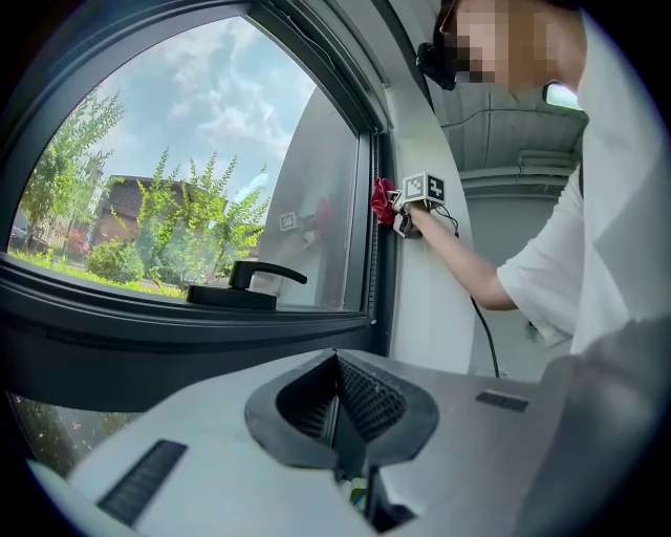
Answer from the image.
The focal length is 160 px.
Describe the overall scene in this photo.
A person in a white short-sleeved top reaches toward the edge of a window with a device in hand, holding something red. Outside the dark-framed window are green bushes, a building and a partly cloudy sky. A pale gripper-like device with dark textured parts fills the foreground.
Which lies at the greater depth: point 309,348 or the point at 382,201?
the point at 382,201
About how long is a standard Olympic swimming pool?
50 metres
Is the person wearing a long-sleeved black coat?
No, a white short-sleeved top
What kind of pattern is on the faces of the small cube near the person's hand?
Black-and-white square marker patterns
From where the camera stands, is point 257,200 or point 426,160 closer?
point 257,200
Measure how far point 471,341 and point 309,348 are from each other.
39.4 centimeters
dist point 325,343 to point 332,246?
28.6 centimeters
